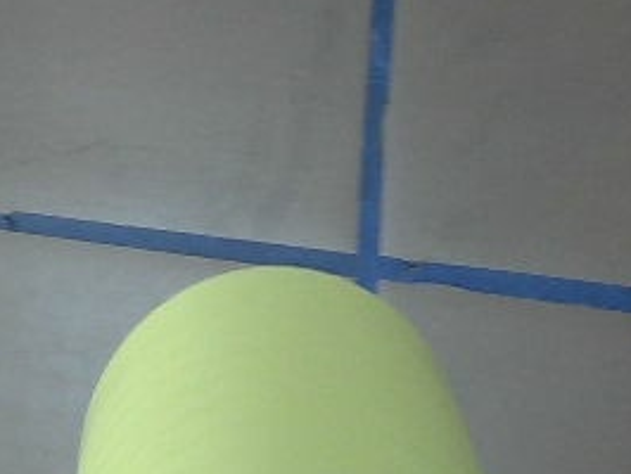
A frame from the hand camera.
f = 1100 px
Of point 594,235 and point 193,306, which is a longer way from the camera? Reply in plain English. Depth comparison of point 594,235 and point 193,306: the farther is point 594,235.
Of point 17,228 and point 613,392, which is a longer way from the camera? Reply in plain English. Depth comparison of point 17,228 and point 613,392: the farther is point 17,228.
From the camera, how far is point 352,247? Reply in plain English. From where the picture was taken, point 352,247 is about 46.8cm away.
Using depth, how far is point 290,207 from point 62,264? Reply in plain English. The segment joining point 290,207 and point 62,264 has a length of 11.9cm.
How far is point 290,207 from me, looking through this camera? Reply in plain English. Point 290,207 is at a depth of 47.6cm.
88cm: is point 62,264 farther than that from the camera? No
